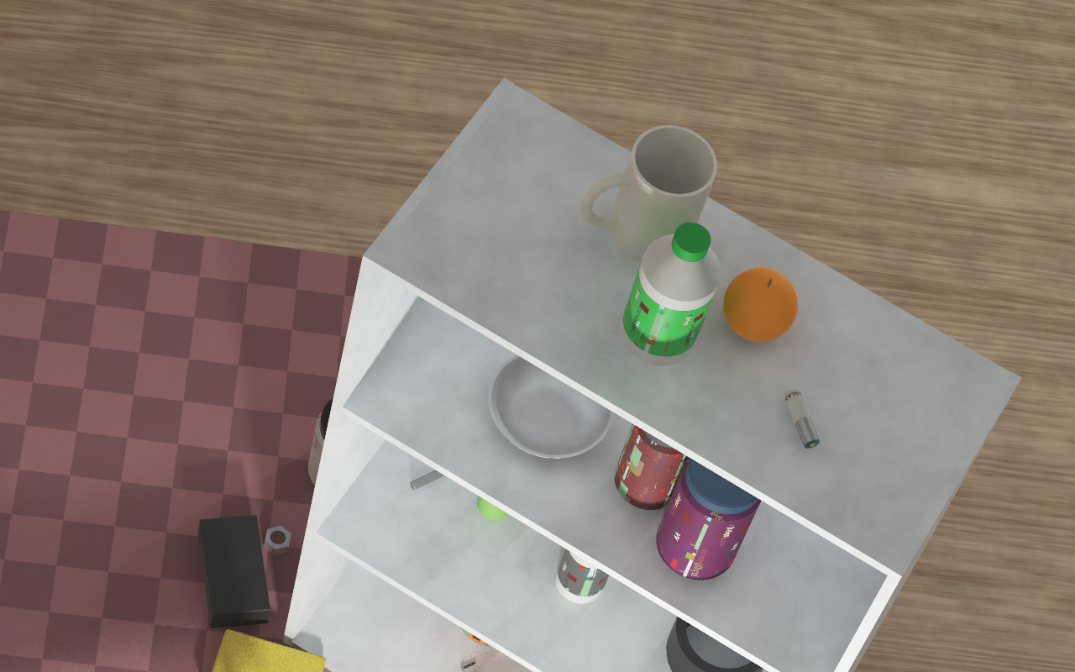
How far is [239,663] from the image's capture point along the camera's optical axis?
123.05 inches

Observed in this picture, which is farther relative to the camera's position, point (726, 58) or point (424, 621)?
point (726, 58)

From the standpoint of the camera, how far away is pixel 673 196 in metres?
2.521

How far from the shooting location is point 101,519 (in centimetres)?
321.6

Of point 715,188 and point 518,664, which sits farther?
point 715,188

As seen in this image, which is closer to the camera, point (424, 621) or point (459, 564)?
point (459, 564)

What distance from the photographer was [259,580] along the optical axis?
317.2 cm

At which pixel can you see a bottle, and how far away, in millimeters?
[671, 296], 2468 millimeters

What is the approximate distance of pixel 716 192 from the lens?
14.877 feet

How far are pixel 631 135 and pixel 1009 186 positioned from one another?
58.5cm

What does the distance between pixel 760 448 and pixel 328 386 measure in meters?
0.921

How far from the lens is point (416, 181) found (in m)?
4.456

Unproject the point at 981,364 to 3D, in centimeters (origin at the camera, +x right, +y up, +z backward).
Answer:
(38.0, -2.4, -260.7)

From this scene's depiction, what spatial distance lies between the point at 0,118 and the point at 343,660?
1.507m

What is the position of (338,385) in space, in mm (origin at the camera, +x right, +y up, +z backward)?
(-179, -45, -2738)

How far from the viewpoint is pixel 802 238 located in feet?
14.813

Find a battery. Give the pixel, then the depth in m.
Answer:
(801, 418), 2.532 m

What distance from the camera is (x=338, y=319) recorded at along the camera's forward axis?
3396 millimetres

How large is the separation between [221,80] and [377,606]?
148.3cm
